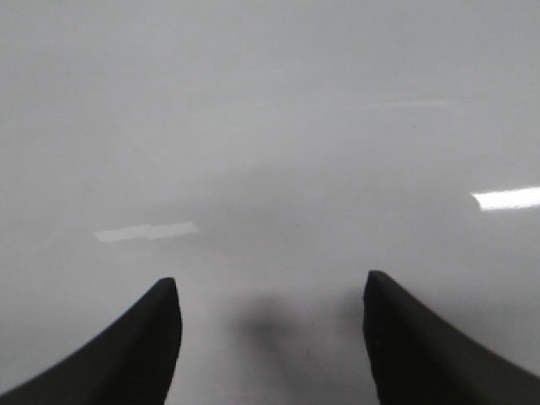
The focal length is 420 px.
real distance the surface at <7, 238> to the surface at <242, 131>: 14.2 centimeters
the surface at <261, 337> depth (from camera): 18.5 centimeters
straight-line distance the surface at <261, 337> to the surface at <407, 277>: 6.8 centimeters
closer to camera (the surface at <306, 39> vs the surface at <7, 238>): The surface at <306, 39>
